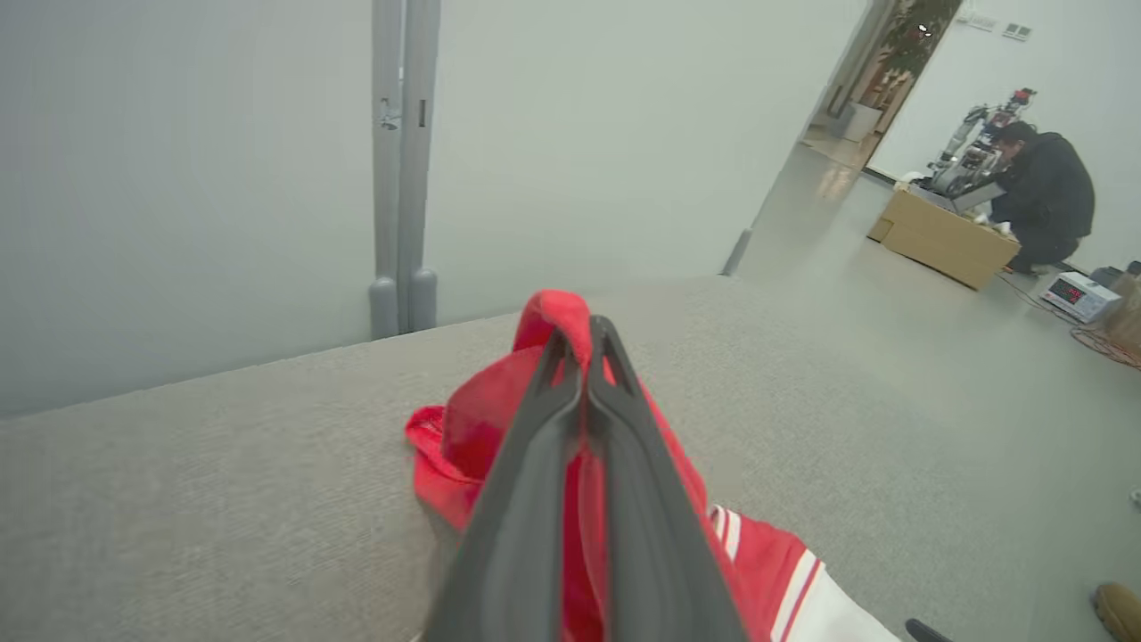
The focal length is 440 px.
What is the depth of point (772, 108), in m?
0.95
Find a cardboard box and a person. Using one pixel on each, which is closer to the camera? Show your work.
Cardboard box: pixel (944, 236), depth ≈ 217.0 cm
Person: pixel (1042, 193), depth ≈ 243.9 cm
Depths: 217.0 < 243.9
Closer to the camera: cardboard box
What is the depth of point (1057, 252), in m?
2.45
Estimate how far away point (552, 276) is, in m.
0.88
